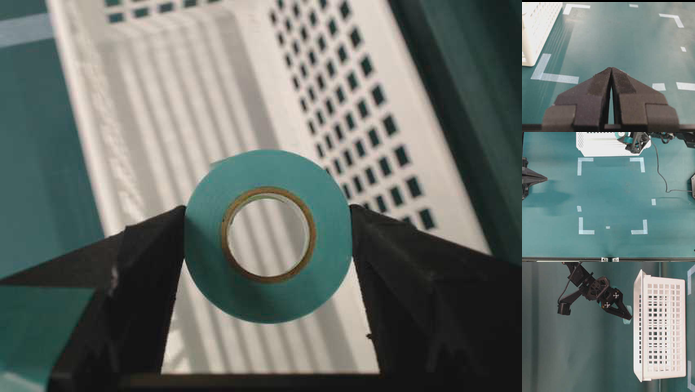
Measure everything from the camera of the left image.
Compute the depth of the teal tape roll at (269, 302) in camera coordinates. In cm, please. Around 14.7 cm.
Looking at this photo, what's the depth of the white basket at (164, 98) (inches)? Around 13.2 in.
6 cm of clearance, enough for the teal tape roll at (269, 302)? Yes.
